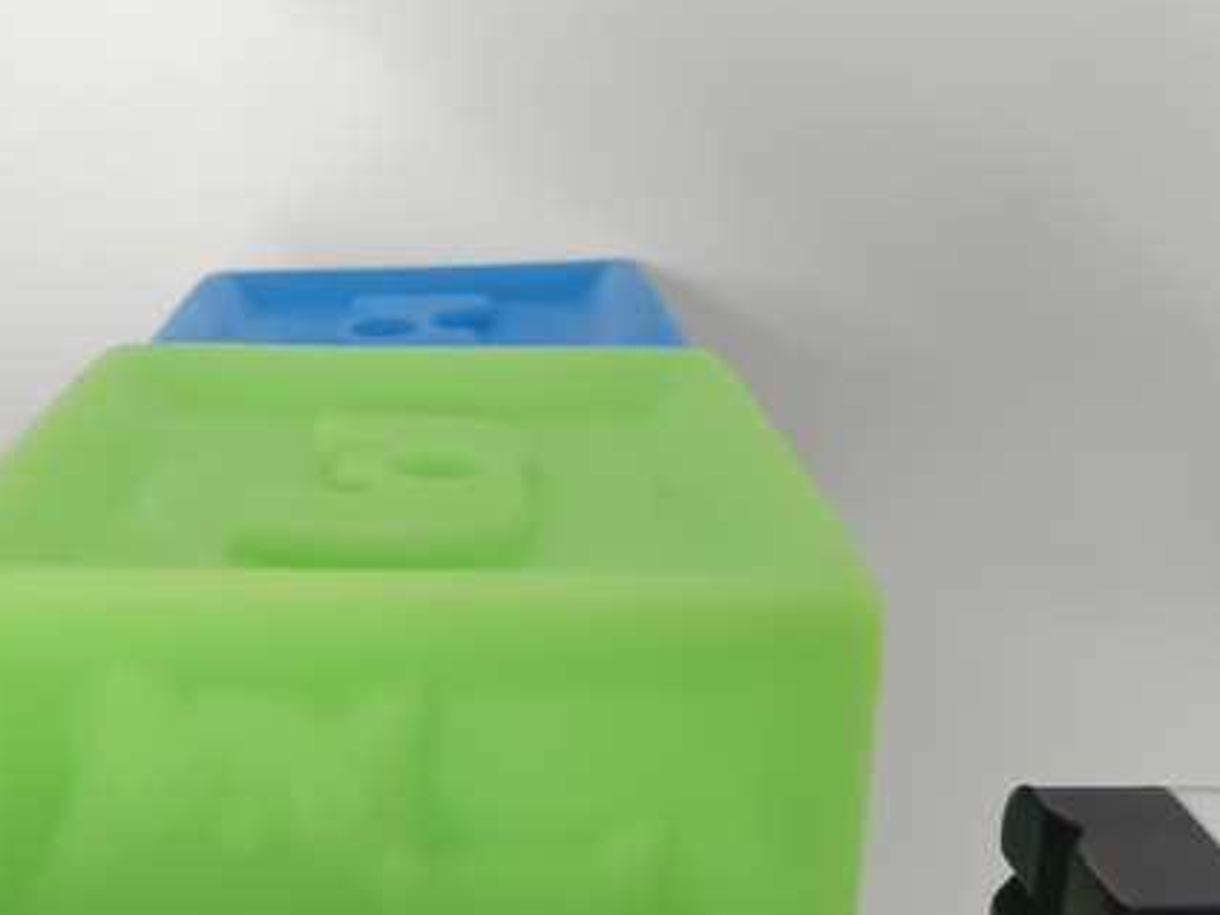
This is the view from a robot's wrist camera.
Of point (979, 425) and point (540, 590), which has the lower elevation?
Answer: point (979, 425)
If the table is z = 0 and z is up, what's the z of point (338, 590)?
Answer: about 10.2 centimetres
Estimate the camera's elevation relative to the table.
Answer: about 17.8 centimetres
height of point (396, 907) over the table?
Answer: about 10.4 centimetres
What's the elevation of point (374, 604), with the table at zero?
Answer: about 10.4 centimetres
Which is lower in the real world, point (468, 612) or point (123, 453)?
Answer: point (123, 453)
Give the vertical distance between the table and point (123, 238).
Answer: about 0.0 centimetres
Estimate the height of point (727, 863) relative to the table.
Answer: about 10.5 centimetres
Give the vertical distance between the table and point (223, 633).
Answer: about 10.4 centimetres
